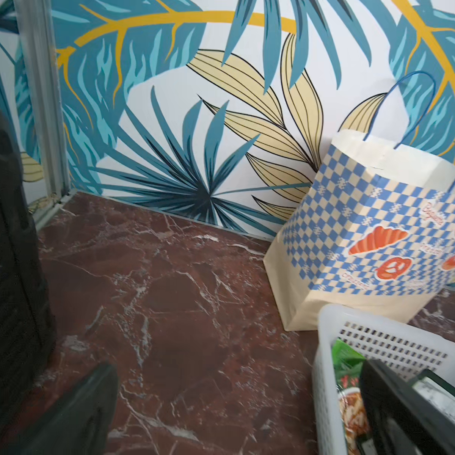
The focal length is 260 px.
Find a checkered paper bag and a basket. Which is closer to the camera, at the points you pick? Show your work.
Checkered paper bag: pixel (379, 236), depth ≈ 32.1 cm
Basket: pixel (409, 349), depth ≈ 37.2 cm
Compare the depths: 32.1 < 37.2
Answer: checkered paper bag
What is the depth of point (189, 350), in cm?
35.9
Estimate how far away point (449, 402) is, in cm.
31.2
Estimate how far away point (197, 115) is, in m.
0.476
